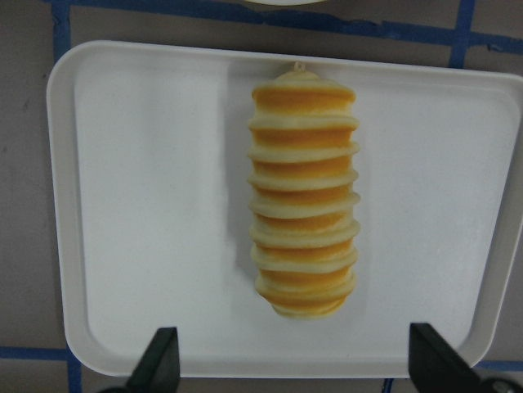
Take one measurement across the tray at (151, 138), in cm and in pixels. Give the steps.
True size: about 22.4 cm
Edges: (281, 377), (286, 56)
Size in the image = sqrt((286 - 281)^2 + (377 - 56)^2) = 321 px
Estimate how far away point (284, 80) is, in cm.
20.2
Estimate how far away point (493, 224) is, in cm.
26.9
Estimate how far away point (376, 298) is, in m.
0.28
